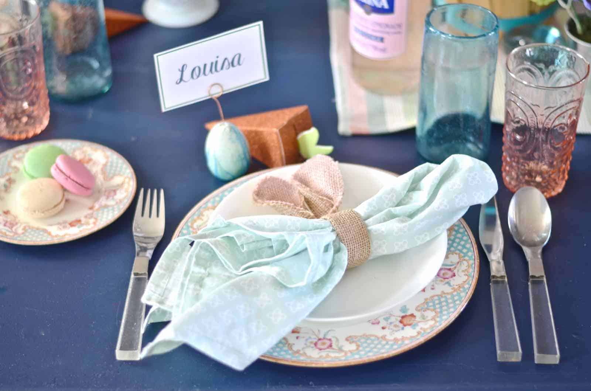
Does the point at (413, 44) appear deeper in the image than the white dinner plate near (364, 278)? Yes.
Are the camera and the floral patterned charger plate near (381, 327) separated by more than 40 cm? Yes.
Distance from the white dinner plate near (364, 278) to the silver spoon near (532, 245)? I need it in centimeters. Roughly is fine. That's roughly 16 cm.
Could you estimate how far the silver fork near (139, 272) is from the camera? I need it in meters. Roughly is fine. 0.99 m or so.
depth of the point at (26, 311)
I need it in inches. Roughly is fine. The camera is 39 in from the point at (26, 311).
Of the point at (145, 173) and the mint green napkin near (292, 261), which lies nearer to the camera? Should be the mint green napkin near (292, 261).
